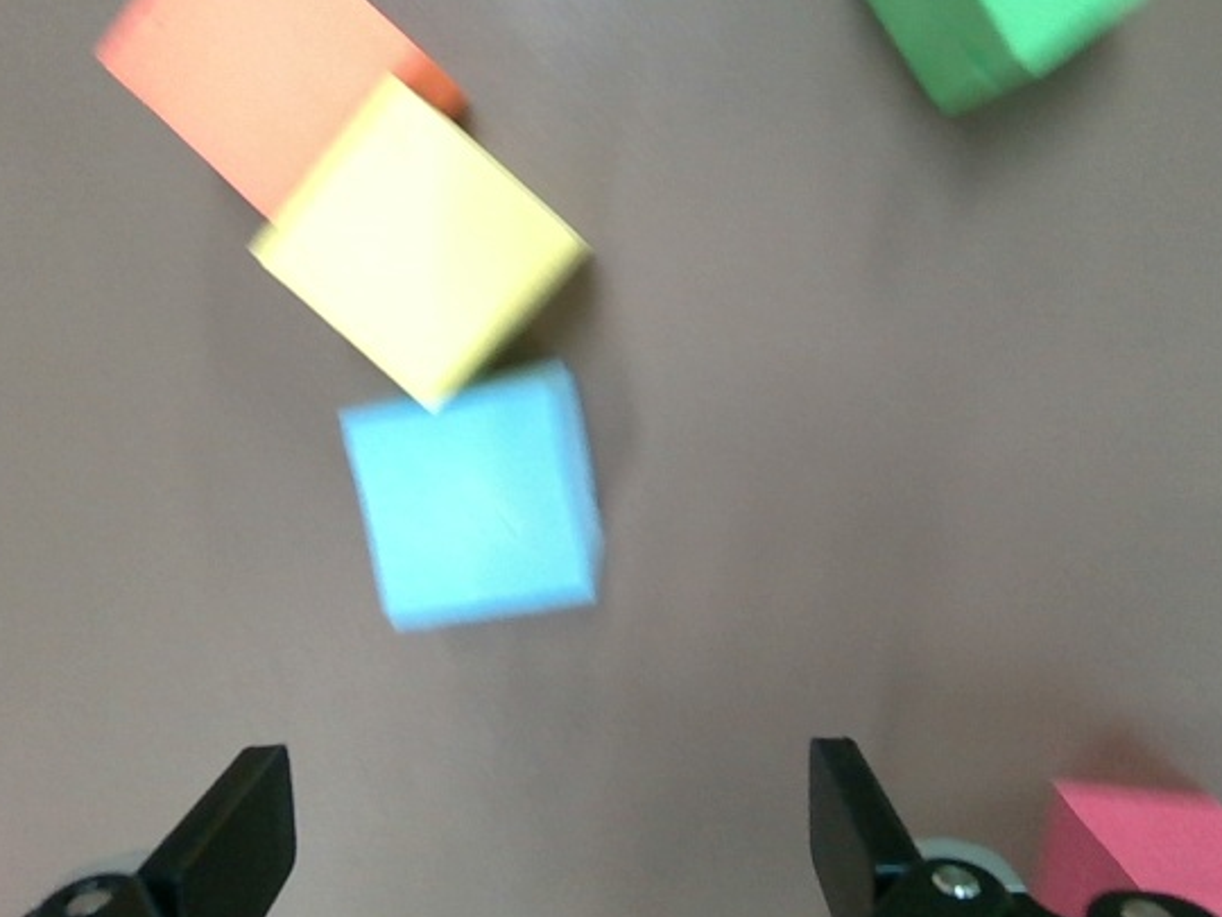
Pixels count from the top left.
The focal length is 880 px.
Would the yellow block seen at (410, 238) make it through a 35 mm-wide passage?
Answer:
no
What depth does the camera see the blue block seen at (476, 490) at? (in millimetres) No need to be exact. Use a full sentence.
Answer:
The camera is separated from the blue block seen at (476, 490) by 241 mm.
